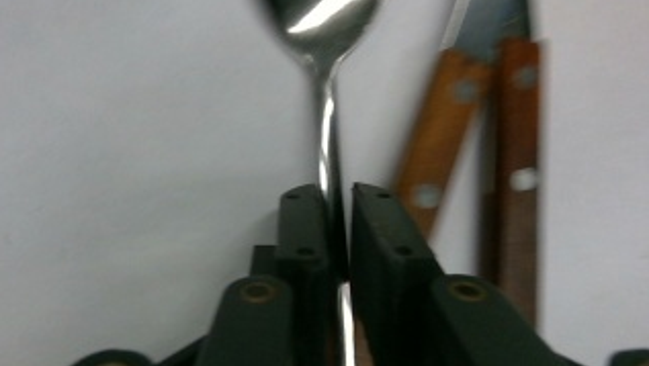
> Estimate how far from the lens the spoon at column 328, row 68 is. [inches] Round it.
Its depth is about 4 in.
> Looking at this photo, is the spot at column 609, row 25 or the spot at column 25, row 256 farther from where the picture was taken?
The spot at column 609, row 25, by depth.
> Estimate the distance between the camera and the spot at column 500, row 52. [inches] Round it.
5 in, roughly.
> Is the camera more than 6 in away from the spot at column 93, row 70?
no
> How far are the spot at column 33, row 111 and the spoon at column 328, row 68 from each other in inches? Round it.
I'd say 3 in.
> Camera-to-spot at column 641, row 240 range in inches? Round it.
Roughly 6 in.
